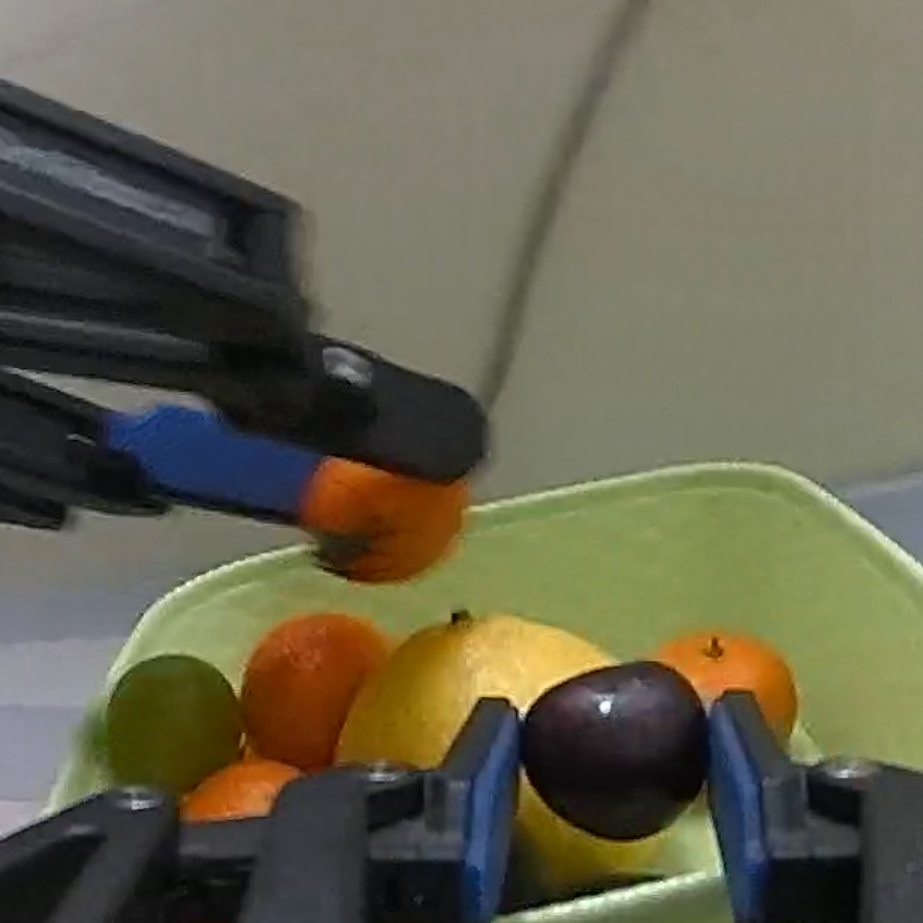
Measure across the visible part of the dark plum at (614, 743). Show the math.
Real size ~ 2.3 cm
Edges: (599, 667), (634, 842)
Size in the image = sqrt((634 - 599)**2 + (842 - 667)**2) = 178 px
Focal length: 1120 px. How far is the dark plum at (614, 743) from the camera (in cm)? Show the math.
Depth = focal length * real size / size in the image = 1120 * 2.3 / 178 = 14.5 cm
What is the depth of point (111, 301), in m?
0.121
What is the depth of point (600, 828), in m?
0.136
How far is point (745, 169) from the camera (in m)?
0.394
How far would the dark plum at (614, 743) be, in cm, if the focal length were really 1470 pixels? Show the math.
Depth = focal length * real size / size in the image = 1470 * 2.3 / 178 = 19.0 cm
